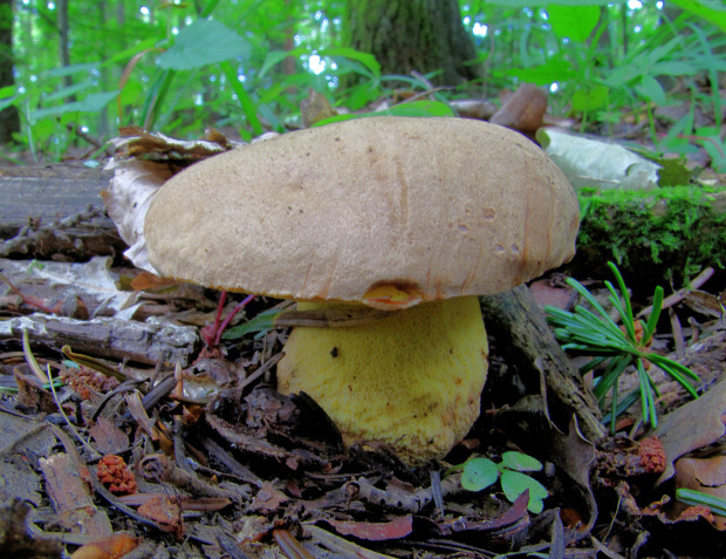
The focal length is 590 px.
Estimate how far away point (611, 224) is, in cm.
18.5
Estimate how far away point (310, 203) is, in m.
0.112
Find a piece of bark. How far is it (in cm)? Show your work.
Location: (540, 358)
Edge pixels: (495, 295), (598, 438)
Size in the image = √((598 − 495)² + (438 − 295)²) = 176 px
Physical size ≈ 4.6 cm
Distance = focal length × physical size / size in the image = 590 × 4.6 / 176 = 15.4 cm
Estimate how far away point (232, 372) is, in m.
0.152
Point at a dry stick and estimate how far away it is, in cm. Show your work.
Location: (680, 292)
Edge pixels: (636, 318), (712, 272)
Size in the image = √((712 − 636)² + (318 − 272)²) = 89 px
Physical size ≈ 2.7 cm
Distance = focal length × physical size / size in the image = 590 × 2.7 / 89 = 17.9 cm
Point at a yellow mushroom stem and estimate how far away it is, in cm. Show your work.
Location: (395, 374)
Edge pixels: (278, 372), (484, 376)
Size in the image = √((484 − 278)² + (376 − 372)²) = 206 px
Physical size ≈ 4.8 cm
Distance = focal length × physical size / size in the image = 590 × 4.8 / 206 = 13.7 cm
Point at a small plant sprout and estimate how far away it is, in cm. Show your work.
Location: (617, 346)
Edge pixels: (567, 280), (657, 424)
Size in the image = √((657 − 567)² + (424 − 280)²) = 170 px
Physical size ≈ 4.3 cm
Distance = focal length × physical size / size in the image = 590 × 4.3 / 170 = 14.9 cm
